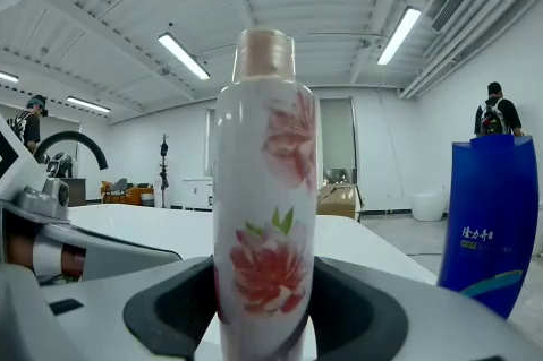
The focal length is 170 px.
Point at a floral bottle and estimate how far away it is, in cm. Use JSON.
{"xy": [262, 257], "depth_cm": 6.3}
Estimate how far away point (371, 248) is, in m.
0.412
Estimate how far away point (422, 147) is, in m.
2.863
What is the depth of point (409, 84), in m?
2.800
